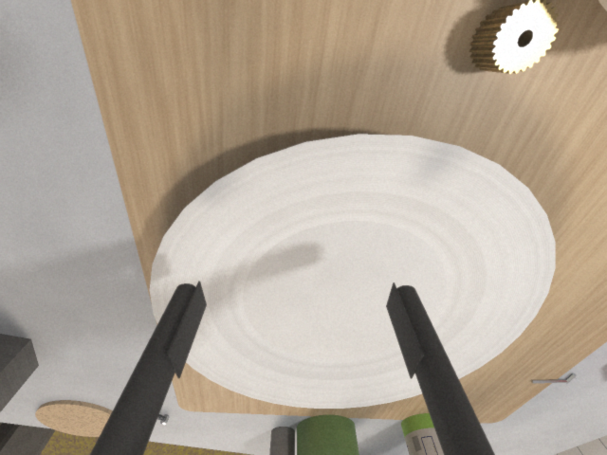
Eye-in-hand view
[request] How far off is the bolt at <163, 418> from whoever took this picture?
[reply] 11.9 in
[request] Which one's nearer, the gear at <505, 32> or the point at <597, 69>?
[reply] the gear at <505, 32>
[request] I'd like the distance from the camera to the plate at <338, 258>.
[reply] 6.9 in
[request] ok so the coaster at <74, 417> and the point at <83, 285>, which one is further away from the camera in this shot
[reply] the coaster at <74, 417>
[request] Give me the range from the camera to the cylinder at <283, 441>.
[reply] 12.7 in
